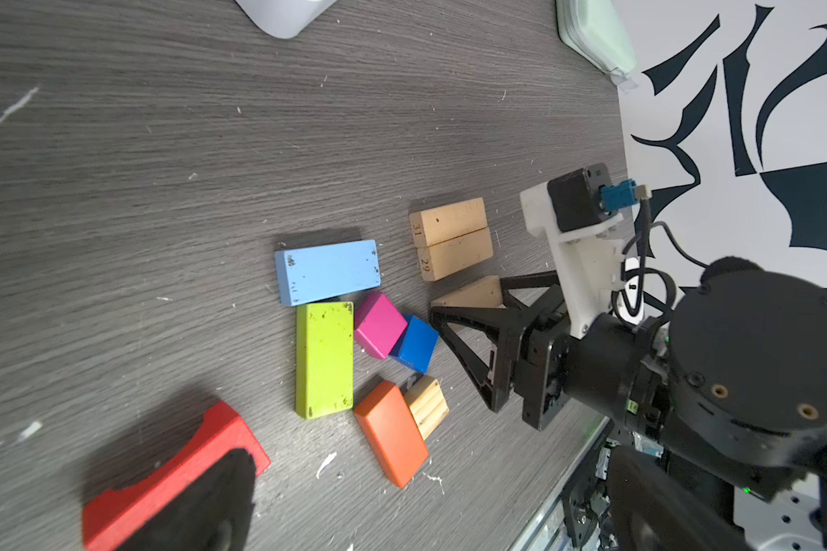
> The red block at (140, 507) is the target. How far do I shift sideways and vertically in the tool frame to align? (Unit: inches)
The in-plane displacement from the gripper axis to the red block at (140, 507) amounts to 4.2 inches to the left and 2.1 inches down.
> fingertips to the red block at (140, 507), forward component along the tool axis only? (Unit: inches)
Moving straight along its axis, the tool tip reaches the level of the red block after 1.0 inches.
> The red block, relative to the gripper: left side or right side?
Horizontally, the red block is offset from the gripper to the left.
